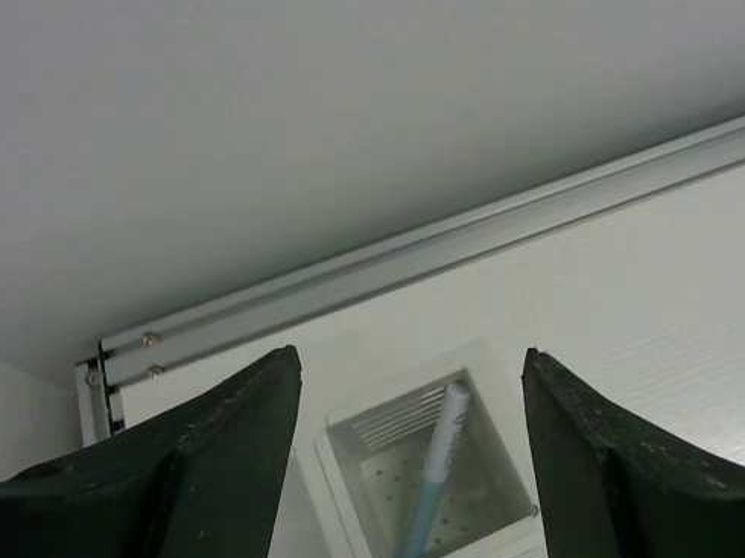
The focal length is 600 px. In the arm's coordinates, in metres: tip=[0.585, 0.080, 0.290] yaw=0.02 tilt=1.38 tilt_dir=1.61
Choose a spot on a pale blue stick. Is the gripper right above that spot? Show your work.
Pale blue stick: pixel (435, 478)
Going straight down, the gripper lands at: (462, 512)
Offset right in the image ≈ -0.011 m
Offset up in the image ≈ 0.009 m
Image right, in the arm's axes = (cos(yaw), sin(yaw)) = (cos(0.02), sin(0.02)) = (1.000, 0.020)
Image up, in the arm's axes = (-sin(yaw), cos(yaw)) = (-0.020, 1.000)
Move = offset right * image right + offset up * image up = -0.011 * (1.000, 0.020) + 0.009 * (-0.020, 1.000) = (-0.011, 0.009) m
Goal = tip + move = (0.585, 0.080) + (-0.011, 0.009) = (0.574, 0.089) m
Length of the move = sqrt((-0.011)^2 + 0.009^2) = 0.014 m
Lined up (within 0.02 m)? 0.014 < 0.02, so yes
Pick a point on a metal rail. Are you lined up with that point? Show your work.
Metal rail: pixel (554, 196)
Going straight down, the gripper lands at: (462, 512)
Offset right in the image ≈ 0.083 m
Offset up in the image ≈ 0.256 m
Image right, in the arm's axes = (cos(yaw), sin(yaw)) = (cos(0.02), sin(0.02)) = (1.000, 0.020)
Image up, in the arm's axes = (-sin(yaw), cos(yaw)) = (-0.020, 1.000)
Move = offset right * image right + offset up * image up = 0.083 * (1.000, 0.020) + 0.256 * (-0.020, 1.000) = (0.078, 0.258) m
Goal = tip + move = (0.585, 0.080) + (0.078, 0.258) = (0.663, 0.338) m
Length of the move = sqrt(0.078^2 + 0.258^2) = 0.270 m
Lined up (within 0.02 m)? 0.270 >= 0.02, so no
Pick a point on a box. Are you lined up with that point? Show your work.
Box: pixel (318, 461)
Going straight down, the gripper lands at: (462, 512)
Offset right in the image ≈ -0.061 m
Offset up in the image ≈ 0.008 m
Image right, in the arm's axes = (cos(yaw), sin(yaw)) = (cos(0.02), sin(0.02)) = (1.000, 0.020)
Image up, in the arm's axes = (-sin(yaw), cos(yaw)) = (-0.020, 1.000)
Move = offset right * image right + offset up * image up = -0.061 * (1.000, 0.020) + 0.008 * (-0.020, 1.000) = (-0.061, 0.007) m
Goal = tip + move = (0.585, 0.080) + (-0.061, 0.007) = (0.524, 0.087) m
Length of the move = sqrt((-0.061)^2 + 0.007^2) = 0.061 m
Lined up (within 0.02 m)? 0.061 >= 0.02, so no
